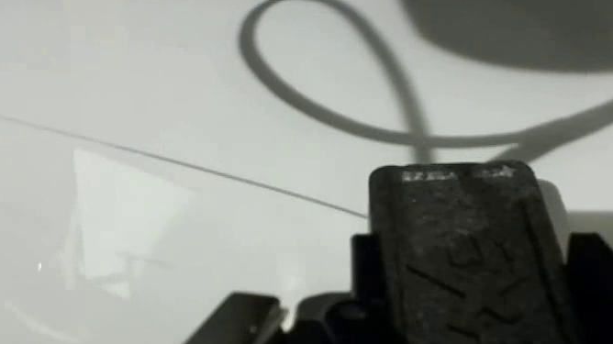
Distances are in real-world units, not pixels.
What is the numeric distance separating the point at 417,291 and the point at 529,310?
2.4cm

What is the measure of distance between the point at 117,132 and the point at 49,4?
135mm

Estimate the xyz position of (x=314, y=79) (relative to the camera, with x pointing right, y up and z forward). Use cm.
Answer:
(0.4, 4.3, 31.6)

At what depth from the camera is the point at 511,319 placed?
137 mm

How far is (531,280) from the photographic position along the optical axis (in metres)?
0.144

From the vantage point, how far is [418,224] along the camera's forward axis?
15.8 centimetres

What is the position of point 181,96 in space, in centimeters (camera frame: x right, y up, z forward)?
(-5.3, 3.2, 29.5)

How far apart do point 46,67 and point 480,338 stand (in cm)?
24.2

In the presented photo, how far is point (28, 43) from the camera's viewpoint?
0.326 meters

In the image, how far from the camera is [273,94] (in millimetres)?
302

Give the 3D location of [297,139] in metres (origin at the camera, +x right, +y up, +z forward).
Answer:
(-0.003, 0.013, 0.274)

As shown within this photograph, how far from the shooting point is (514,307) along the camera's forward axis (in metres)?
0.139

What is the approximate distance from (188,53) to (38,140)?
0.091 metres

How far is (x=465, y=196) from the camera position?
6.44 inches

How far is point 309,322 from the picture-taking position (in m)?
0.127

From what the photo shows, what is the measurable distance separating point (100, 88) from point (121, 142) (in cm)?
4.4

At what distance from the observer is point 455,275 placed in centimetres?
14.7
